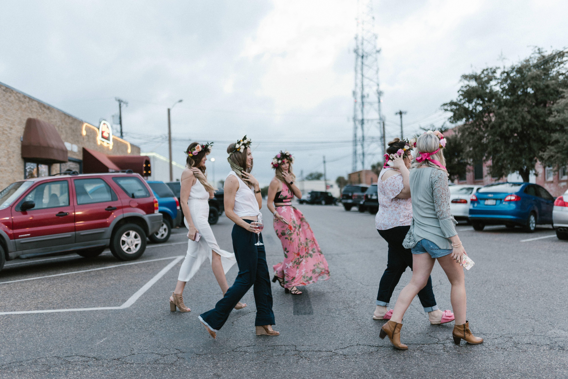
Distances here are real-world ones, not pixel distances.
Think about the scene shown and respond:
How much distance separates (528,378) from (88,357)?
133 inches

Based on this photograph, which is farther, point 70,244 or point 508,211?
point 508,211

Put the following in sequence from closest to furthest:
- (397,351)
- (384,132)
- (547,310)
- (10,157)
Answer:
(397,351), (547,310), (10,157), (384,132)

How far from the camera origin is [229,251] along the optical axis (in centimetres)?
1017

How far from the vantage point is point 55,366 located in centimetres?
355

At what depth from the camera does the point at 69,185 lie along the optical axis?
8297 mm

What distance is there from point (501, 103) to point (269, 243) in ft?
48.6

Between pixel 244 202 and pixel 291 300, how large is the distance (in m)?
1.90

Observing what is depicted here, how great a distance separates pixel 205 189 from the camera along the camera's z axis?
17.1ft

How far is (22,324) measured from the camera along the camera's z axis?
4742 mm

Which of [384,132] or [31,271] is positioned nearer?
[31,271]

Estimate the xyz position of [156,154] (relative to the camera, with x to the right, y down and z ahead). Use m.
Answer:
(-13.08, -3.56, 45.91)

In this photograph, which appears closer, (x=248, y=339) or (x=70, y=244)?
(x=248, y=339)

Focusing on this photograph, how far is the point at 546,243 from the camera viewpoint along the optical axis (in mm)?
10312

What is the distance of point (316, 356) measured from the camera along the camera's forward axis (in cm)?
362

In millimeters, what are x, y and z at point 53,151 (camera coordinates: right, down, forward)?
(-8724, -1428, 16906)

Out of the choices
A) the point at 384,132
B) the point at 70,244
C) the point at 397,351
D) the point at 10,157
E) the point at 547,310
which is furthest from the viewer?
the point at 384,132

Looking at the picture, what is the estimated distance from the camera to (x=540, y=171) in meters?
27.8

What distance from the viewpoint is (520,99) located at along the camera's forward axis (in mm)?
20453

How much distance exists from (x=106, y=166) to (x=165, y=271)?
635 inches

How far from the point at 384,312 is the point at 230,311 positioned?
5.33 ft

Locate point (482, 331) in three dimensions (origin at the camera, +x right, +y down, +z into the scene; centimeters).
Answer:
(183, 131, 412)

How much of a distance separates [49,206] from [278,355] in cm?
606
